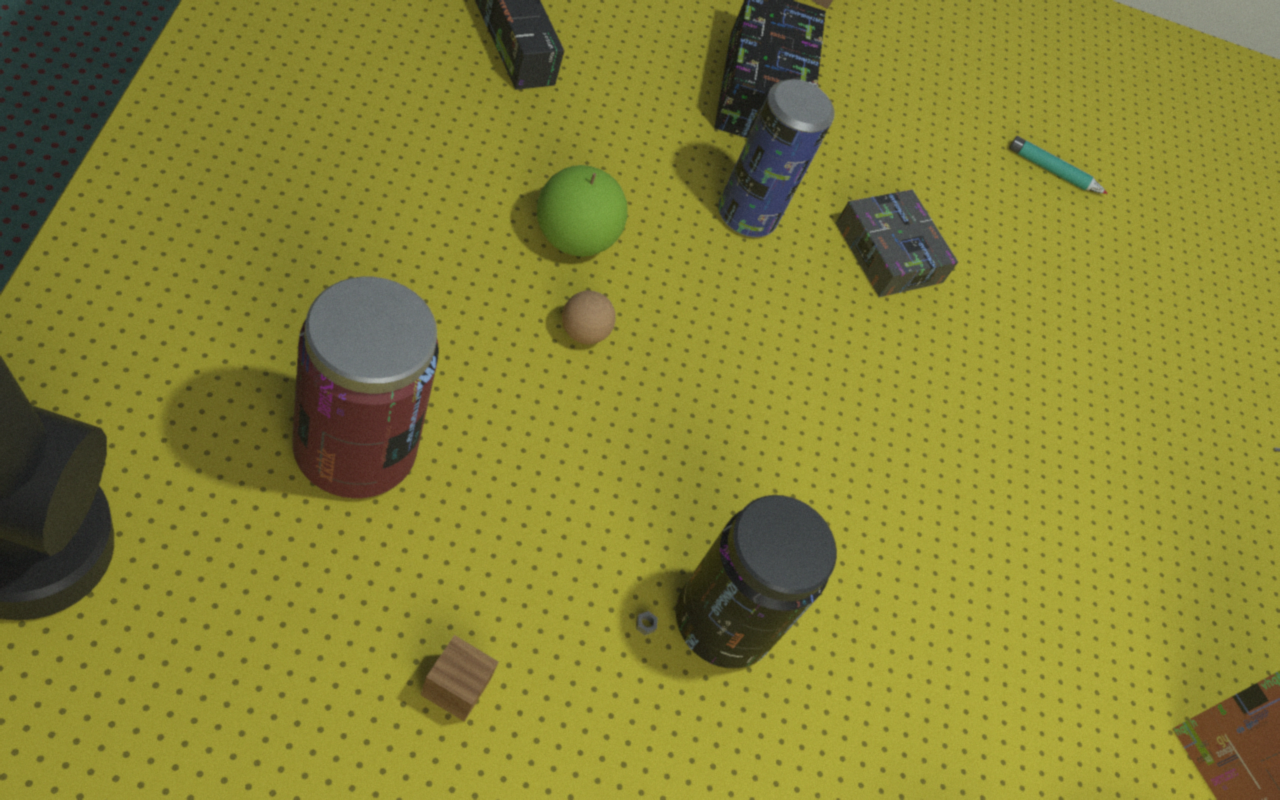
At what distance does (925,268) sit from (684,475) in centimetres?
28.9

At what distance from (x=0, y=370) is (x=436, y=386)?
360mm

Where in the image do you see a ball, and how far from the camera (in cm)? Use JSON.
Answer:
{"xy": [588, 317], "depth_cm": 93.8}

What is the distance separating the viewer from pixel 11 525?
26.52 inches

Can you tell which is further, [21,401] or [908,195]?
[908,195]

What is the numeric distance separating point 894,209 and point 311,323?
539 millimetres

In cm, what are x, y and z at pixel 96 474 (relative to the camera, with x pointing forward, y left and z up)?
(72.8, 30.6, -4.2)

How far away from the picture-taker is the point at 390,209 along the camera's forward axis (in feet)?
3.246

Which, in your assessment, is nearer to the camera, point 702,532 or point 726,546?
point 726,546

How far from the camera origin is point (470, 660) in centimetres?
78.3

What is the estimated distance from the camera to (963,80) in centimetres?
124.8

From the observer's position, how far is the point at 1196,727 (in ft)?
2.948

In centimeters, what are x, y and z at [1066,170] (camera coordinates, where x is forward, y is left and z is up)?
(119.6, -39.5, 21.2)

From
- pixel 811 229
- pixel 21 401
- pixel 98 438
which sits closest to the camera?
pixel 21 401

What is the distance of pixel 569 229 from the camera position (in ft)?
3.168

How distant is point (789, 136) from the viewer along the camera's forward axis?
967 mm

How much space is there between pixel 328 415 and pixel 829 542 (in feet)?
1.016

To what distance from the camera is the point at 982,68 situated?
1265 mm
